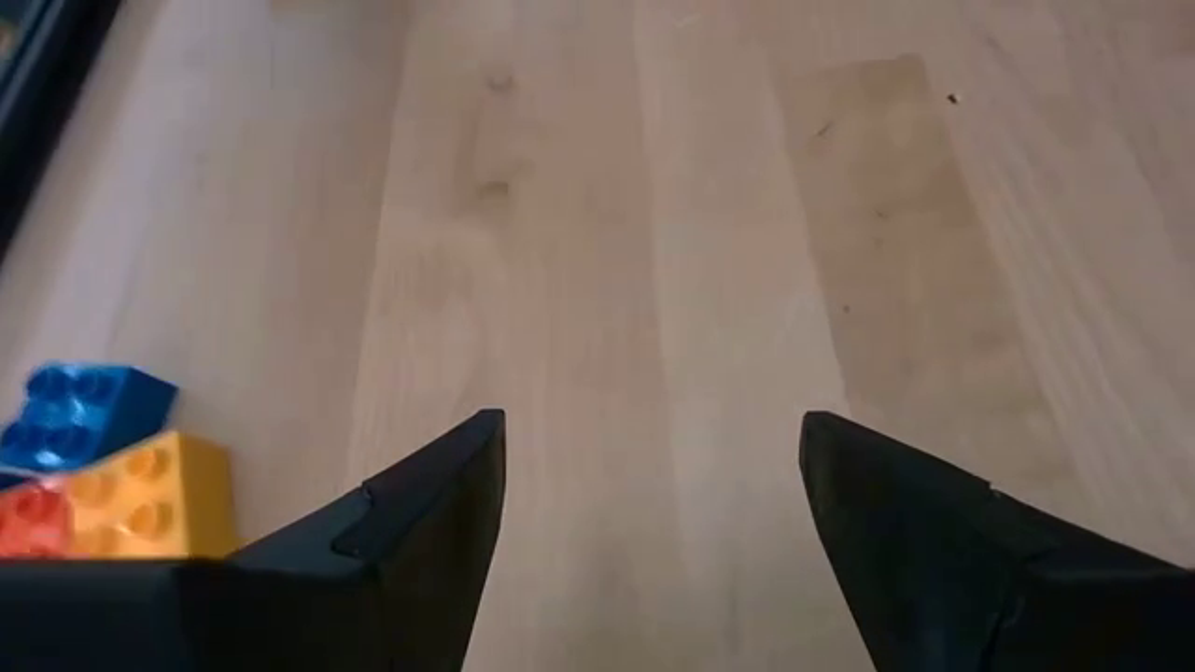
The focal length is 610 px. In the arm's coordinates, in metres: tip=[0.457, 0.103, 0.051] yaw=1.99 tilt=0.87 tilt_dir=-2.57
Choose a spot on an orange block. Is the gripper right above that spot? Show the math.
Orange block: pixel (152, 497)
Where the gripper would land: (678, 512)
Gap right in the image ≈ -0.135 m
Gap up in the image ≈ 0.003 m
Image right, in the arm's axes = (cos(yaw), sin(yaw)) = (cos(1.99), sin(1.99)) = (-0.407, 0.913)
Image up, in the arm's axes = (-sin(yaw), cos(yaw)) = (-0.913, -0.407)
Move = gap right · image right + gap up · image up = -0.135 · (-0.407, 0.913) + 0.003 · (-0.913, -0.407) = (0.052, -0.124) m
New position = tip + move = (0.457, 0.103) + (0.052, -0.124) = (0.509, -0.021) m
Length of the move = √(0.052² + (-0.124)²) = 0.134 m
Lined up (within 0.02 m)? 0.134 ≥ 0.02, so no
